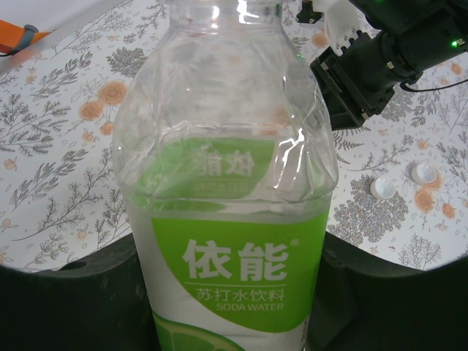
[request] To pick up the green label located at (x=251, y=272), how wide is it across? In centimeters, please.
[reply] I'd put it at 3.9 centimeters.
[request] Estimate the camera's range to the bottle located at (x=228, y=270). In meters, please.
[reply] Somewhere near 0.072 meters.
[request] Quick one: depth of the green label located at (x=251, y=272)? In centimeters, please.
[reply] Maybe 7.2 centimeters.
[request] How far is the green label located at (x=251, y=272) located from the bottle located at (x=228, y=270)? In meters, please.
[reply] My estimate is 0.006 meters.
